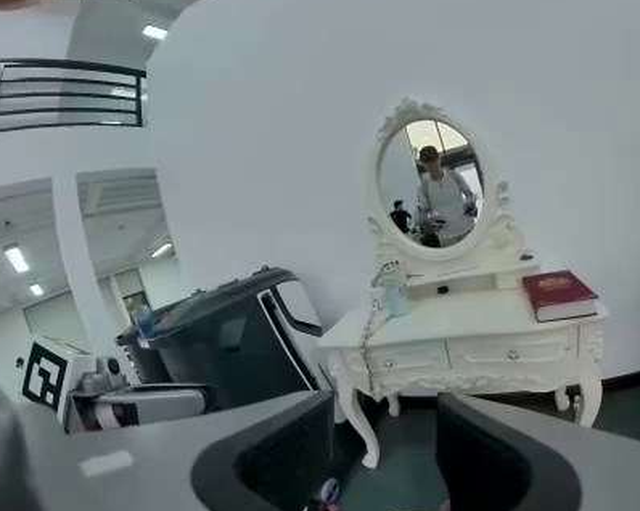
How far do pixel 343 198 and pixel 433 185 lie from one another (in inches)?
16.45

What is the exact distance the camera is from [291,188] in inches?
51.21

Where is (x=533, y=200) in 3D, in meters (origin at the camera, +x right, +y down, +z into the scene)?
(0.796, -0.241, 0.702)

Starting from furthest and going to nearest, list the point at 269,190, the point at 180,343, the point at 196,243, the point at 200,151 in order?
1. the point at 196,243
2. the point at 200,151
3. the point at 269,190
4. the point at 180,343

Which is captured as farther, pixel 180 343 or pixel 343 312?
pixel 343 312

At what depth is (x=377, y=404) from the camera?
1.371 metres

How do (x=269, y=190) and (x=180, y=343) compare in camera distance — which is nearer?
(x=180, y=343)

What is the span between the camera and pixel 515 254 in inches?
30.04

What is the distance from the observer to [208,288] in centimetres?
198.1

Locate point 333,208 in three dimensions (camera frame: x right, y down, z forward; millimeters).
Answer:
(62, -230, 1188)

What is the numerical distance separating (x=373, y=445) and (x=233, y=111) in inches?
78.80

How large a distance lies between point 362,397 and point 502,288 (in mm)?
1069

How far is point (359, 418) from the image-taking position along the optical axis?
0.922 metres

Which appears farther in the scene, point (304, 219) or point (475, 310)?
point (304, 219)

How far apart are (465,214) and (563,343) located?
635 millimetres

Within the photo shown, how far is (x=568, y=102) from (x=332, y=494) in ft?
6.388

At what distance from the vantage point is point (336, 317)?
1316mm

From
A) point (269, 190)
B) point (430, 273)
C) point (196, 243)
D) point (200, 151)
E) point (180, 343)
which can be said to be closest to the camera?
point (180, 343)

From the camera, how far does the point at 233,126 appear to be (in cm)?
145.9

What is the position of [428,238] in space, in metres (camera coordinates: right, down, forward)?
(0.473, -0.082, 1.003)

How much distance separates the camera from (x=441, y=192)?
0.945 meters

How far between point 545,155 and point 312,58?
3.819 feet

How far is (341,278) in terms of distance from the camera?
124.5 cm
